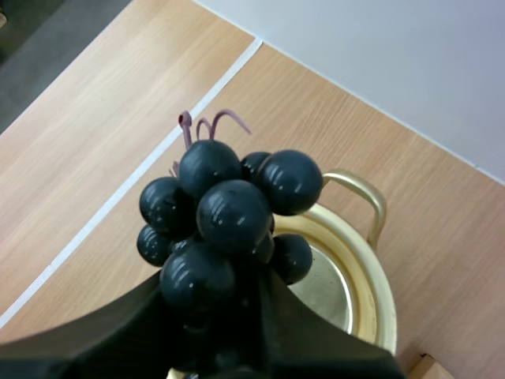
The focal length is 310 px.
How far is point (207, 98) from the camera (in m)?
0.357
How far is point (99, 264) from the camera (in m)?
0.327
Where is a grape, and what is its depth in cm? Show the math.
Pixel: (228, 214)
Opposite edges: (204, 196), (264, 236)
Span in pixels = sqrt((264 - 204)^2 + (236 - 196)^2) = 72 px
Real span ≈ 2.3 cm
Distance from the camera = focal length * real span / span in pixels = 310 * 2.3 / 72 = 9.9 cm
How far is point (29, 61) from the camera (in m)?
1.350
